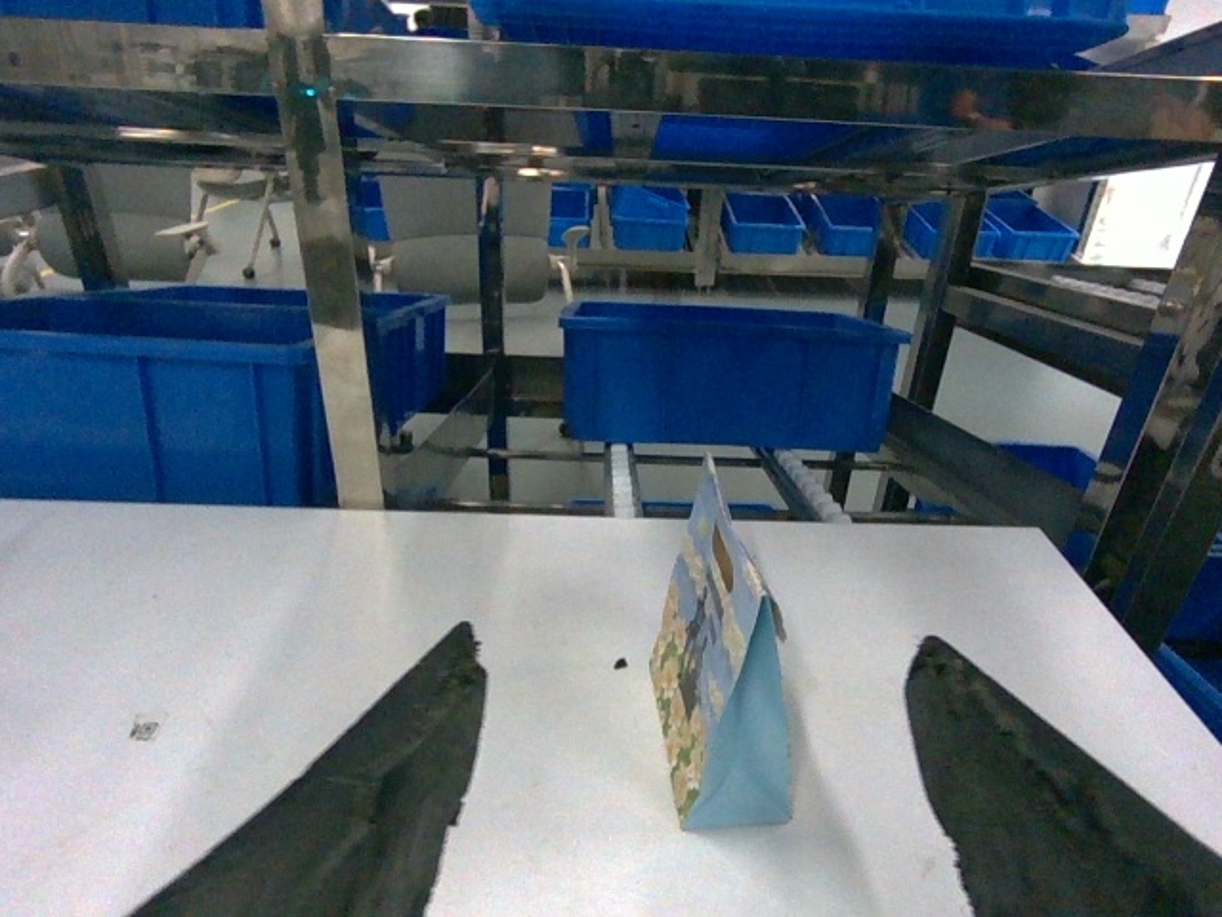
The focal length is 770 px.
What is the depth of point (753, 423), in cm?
105.3
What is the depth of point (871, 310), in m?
1.267
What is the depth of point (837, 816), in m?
0.393
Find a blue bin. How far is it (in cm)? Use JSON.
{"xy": [655, 373], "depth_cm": 102.1}
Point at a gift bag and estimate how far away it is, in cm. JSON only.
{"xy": [715, 667], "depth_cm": 37.4}
